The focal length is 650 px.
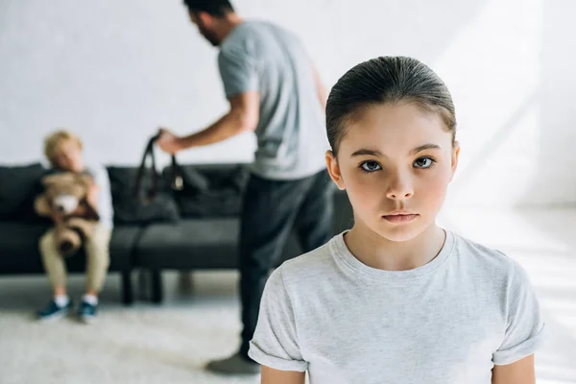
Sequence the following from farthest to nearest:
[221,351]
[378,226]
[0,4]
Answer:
[0,4] > [221,351] > [378,226]

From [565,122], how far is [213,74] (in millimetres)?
3157

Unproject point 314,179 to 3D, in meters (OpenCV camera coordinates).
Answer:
(0.10, -0.05, 2.49)

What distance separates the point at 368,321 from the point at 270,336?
0.43 ft

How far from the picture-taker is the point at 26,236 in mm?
3631

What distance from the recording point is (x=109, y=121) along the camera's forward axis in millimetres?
5113

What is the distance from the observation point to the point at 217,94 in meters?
5.23

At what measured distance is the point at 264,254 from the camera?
2.45 meters

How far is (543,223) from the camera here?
17.3 feet

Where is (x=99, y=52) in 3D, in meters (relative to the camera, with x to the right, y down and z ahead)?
(-1.45, -1.07, 5.03)

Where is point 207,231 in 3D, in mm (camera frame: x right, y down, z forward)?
(-455, 226, 3713)

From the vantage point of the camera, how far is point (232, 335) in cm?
318

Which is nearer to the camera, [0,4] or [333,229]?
[333,229]

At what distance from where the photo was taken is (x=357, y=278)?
2.75 ft

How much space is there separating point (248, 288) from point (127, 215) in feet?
5.71

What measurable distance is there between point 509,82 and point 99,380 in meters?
4.39

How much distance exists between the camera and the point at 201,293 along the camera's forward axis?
3.83m

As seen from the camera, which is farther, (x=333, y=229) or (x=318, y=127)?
(x=333, y=229)

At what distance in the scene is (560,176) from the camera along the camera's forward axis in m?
5.95

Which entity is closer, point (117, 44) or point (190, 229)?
point (190, 229)

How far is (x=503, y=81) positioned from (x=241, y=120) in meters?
3.98

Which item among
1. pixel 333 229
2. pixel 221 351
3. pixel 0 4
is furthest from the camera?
pixel 0 4

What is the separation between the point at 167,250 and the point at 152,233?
0.23 meters
